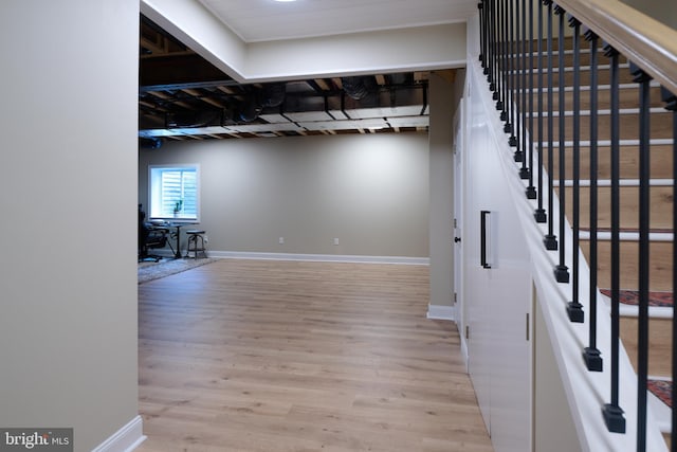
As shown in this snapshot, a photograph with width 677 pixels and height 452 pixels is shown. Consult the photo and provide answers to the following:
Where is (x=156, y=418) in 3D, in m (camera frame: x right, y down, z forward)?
(-1.05, 1.11, 2.03)

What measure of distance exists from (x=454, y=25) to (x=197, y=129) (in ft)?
17.6

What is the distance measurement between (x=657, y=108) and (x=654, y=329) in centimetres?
127

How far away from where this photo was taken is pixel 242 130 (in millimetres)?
6777

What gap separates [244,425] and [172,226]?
7.09 metres

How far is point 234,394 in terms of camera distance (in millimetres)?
2289

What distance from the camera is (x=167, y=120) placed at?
6117 mm

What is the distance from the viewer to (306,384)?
240 cm

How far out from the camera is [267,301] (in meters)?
4.55

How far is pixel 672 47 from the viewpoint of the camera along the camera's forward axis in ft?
1.68

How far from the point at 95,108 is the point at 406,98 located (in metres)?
3.84

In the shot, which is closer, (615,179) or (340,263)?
(615,179)

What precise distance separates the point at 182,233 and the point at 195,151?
1934 mm

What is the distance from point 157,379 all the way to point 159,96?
3993 millimetres

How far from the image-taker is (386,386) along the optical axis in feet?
7.77

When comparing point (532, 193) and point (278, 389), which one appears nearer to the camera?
point (532, 193)

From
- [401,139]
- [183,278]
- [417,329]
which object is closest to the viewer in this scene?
[417,329]

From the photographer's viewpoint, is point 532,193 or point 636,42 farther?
point 532,193

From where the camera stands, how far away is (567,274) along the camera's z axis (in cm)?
105

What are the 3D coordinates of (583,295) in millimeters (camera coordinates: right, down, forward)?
(712, 203, 1023)

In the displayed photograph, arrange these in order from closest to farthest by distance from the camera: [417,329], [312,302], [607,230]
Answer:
[607,230] → [417,329] → [312,302]

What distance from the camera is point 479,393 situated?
6.96 feet

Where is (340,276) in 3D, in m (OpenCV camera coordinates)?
(0.03, 0.87, 6.02)
